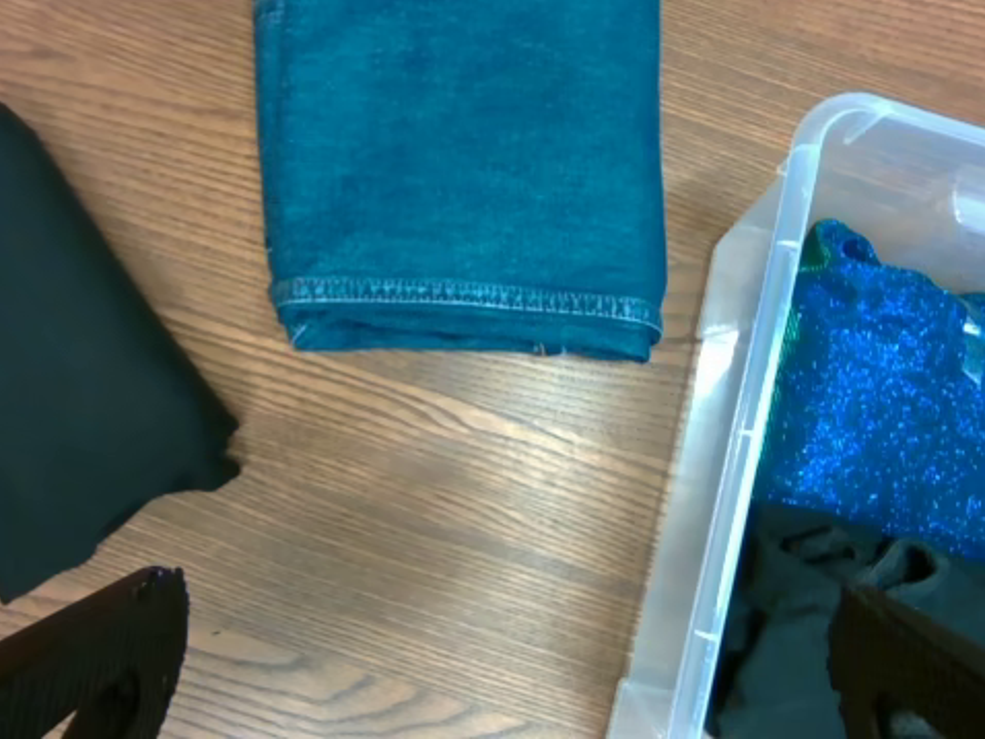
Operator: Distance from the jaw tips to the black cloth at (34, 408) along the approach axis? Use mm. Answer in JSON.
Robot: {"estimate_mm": 217}
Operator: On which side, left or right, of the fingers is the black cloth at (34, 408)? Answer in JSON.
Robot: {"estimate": "left"}
